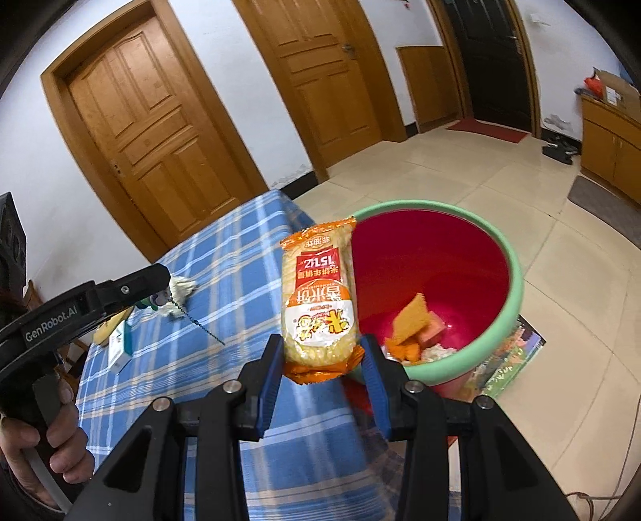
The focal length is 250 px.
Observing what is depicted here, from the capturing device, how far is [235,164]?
1567 millimetres

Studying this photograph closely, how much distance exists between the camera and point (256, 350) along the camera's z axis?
0.697 ft

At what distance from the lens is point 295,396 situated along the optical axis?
0.169m

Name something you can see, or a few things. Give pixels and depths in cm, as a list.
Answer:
- picture sheet (517,360): 32.8 cm
- orange snack packet (318,296): 12.6 cm

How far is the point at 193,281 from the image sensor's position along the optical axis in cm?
34.1

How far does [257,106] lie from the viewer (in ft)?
4.099

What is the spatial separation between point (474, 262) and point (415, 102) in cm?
225.0

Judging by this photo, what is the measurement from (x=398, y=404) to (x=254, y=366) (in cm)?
5.6

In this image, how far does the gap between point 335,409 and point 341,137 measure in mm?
2149

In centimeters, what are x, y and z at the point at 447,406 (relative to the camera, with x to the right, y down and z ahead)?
(4.4, 4.5, 6.9)

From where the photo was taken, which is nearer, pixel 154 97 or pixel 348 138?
pixel 154 97

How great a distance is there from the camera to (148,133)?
1.153 metres

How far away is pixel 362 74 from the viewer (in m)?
1.581

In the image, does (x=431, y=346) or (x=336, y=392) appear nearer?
(x=336, y=392)

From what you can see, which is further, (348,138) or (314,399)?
(348,138)

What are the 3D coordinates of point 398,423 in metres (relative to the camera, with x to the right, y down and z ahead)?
(0.024, 0.045, 0.064)

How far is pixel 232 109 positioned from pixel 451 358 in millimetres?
1648

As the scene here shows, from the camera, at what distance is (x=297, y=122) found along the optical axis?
143.5cm
